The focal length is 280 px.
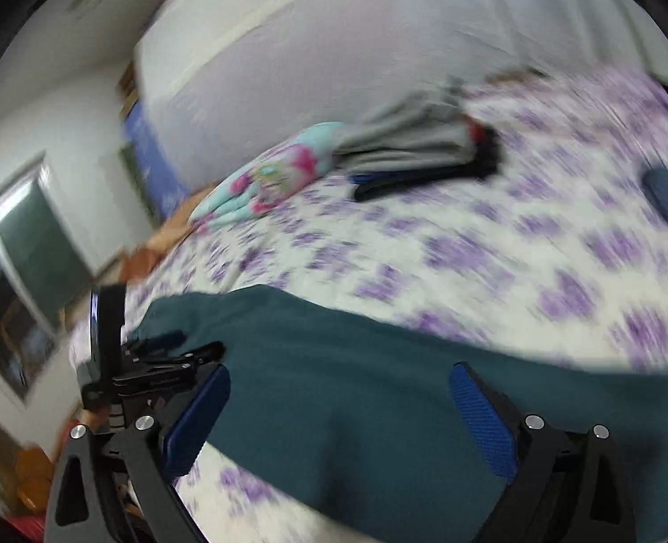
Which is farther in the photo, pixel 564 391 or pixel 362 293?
pixel 362 293

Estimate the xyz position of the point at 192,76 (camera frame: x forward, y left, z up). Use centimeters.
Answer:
(81.2, 58.6, 81.7)

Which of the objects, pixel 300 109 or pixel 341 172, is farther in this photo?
pixel 300 109

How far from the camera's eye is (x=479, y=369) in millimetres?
130

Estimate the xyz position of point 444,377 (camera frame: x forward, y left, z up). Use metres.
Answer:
(0.139, -0.063, -0.059)

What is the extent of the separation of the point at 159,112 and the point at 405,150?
4.154ft

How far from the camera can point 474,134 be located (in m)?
0.34

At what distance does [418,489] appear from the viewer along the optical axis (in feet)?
0.31

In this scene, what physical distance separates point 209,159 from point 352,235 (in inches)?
40.88

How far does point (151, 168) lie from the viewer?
4.545ft

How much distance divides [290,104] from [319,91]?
0.12 metres

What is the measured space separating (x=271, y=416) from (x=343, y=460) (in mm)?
65

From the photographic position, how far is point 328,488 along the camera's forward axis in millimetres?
111

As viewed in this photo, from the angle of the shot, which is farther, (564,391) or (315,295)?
(315,295)

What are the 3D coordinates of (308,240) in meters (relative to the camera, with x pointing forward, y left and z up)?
(0.411, 0.038, 0.047)

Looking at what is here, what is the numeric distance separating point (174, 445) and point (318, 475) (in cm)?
9.5

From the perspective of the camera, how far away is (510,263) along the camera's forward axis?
0.20 m

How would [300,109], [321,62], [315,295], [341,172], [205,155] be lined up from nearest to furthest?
1. [315,295]
2. [341,172]
3. [321,62]
4. [300,109]
5. [205,155]

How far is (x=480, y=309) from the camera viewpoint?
176 mm

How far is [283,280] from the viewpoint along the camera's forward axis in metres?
0.35

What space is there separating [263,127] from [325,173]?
425mm

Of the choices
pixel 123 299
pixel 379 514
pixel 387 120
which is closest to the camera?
pixel 379 514

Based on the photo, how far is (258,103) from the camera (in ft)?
2.79
